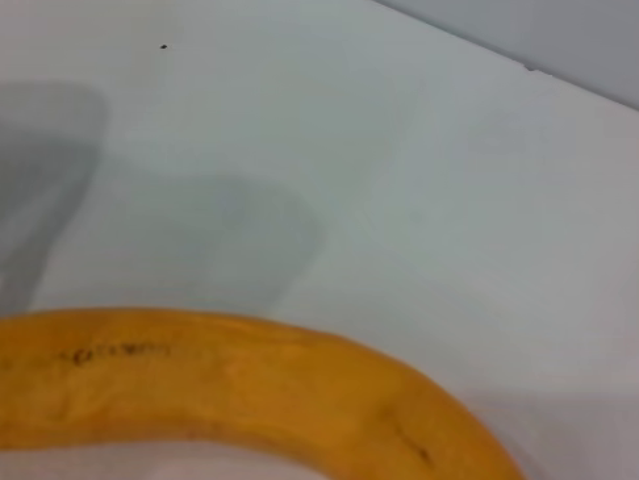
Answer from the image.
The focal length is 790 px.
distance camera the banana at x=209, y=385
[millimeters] About 209 mm
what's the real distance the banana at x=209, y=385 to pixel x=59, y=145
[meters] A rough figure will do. About 0.12 m
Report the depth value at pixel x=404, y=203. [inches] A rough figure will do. About 11 in
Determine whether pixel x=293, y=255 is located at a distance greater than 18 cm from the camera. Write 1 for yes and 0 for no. 1
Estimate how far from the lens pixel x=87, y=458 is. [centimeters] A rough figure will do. About 22 cm
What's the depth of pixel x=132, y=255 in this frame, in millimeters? About 258 mm
